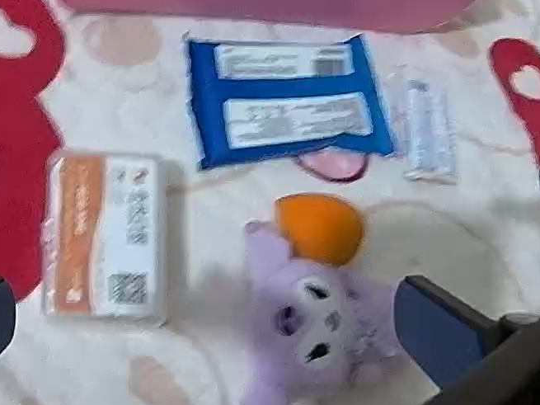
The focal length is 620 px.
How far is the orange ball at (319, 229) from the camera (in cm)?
36.1
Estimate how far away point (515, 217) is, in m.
0.414
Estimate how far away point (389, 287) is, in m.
0.342
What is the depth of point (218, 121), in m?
0.363
